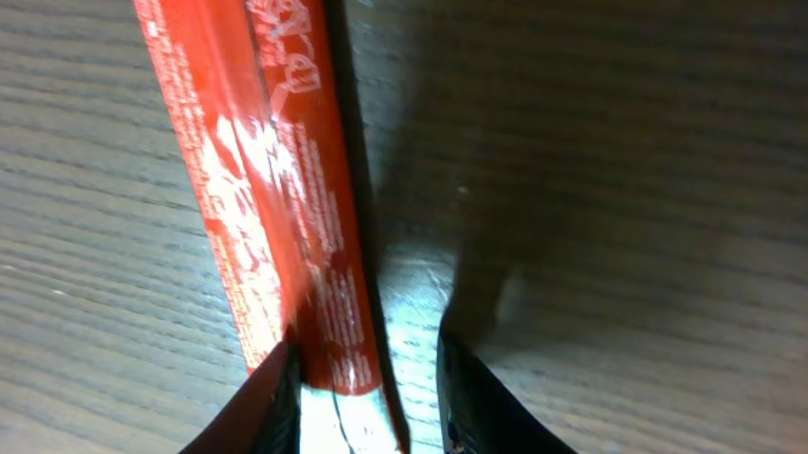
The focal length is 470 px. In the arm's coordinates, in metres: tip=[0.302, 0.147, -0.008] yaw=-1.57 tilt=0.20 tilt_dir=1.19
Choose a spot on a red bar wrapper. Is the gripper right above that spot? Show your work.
Red bar wrapper: pixel (230, 14)
Spot straight below the gripper: (358, 374)
Offset right in the image ≈ -0.020 m
Offset up in the image ≈ 0.068 m
Image right, in the arm's axes = (cos(yaw), sin(yaw)) = (cos(-1.57), sin(-1.57)) = (0.001, -1.000)
Image up, in the arm's axes = (-sin(yaw), cos(yaw)) = (1.000, 0.001)
Move = offset right × image right + offset up × image up = -0.020 × (0.001, -1.000) + 0.068 × (1.000, 0.001) = (0.068, 0.020) m
New position = tip + move = (0.302, 0.147) + (0.068, 0.020) = (0.370, 0.167) m
Length of the move = √(0.068² + 0.020²) = 0.071 m
Lined up (within 0.02 m)? 0.071 ≥ 0.02, so no
